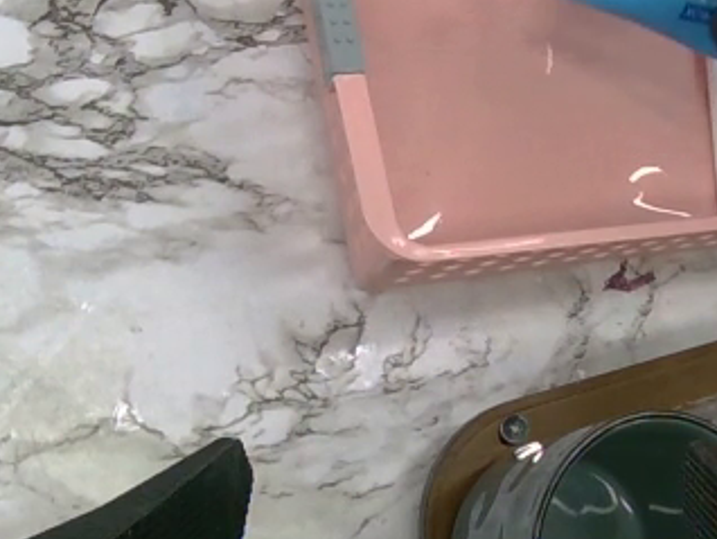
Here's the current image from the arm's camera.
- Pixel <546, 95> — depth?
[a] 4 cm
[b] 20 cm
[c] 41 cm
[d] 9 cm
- c
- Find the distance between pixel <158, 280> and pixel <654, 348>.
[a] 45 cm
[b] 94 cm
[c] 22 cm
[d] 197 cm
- c
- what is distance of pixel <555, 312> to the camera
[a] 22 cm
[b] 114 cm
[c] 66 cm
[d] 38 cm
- d
